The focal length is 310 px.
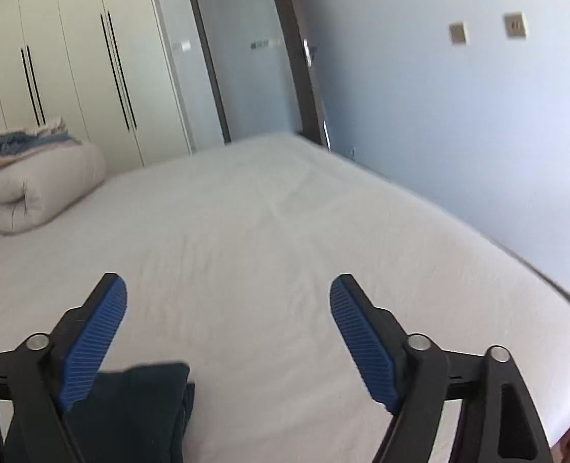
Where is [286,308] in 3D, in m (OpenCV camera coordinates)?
(0.003, 0.112, 0.447)

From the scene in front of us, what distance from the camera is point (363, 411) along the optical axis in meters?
0.287

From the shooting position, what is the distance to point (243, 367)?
36.1 cm

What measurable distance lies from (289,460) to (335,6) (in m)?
2.036

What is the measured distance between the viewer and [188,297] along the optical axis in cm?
49.6

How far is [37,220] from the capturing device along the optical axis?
34.83 inches

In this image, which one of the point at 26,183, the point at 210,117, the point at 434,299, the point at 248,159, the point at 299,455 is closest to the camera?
the point at 299,455

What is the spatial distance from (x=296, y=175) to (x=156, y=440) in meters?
0.826

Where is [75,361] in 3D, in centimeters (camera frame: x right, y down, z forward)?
(-5.5, 3.8, 6.6)

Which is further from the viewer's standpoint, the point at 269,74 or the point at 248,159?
the point at 269,74

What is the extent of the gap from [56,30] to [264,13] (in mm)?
2215

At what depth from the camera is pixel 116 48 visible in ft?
5.313

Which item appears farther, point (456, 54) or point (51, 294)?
point (456, 54)

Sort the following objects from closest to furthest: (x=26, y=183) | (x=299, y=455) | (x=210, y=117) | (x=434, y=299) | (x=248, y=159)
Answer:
(x=299, y=455) < (x=434, y=299) < (x=26, y=183) < (x=248, y=159) < (x=210, y=117)

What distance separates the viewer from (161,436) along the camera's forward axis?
0.827 feet

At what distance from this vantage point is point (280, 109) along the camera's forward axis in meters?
3.253

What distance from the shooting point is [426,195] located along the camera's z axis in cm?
143.9

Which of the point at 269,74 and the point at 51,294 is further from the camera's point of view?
the point at 269,74

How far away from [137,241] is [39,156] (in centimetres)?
73.5

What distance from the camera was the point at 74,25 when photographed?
142.5 centimetres

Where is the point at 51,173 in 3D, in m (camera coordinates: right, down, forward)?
(-0.892, -0.209, 0.940)

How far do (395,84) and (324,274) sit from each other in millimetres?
1268

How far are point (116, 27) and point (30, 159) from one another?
50.99 inches
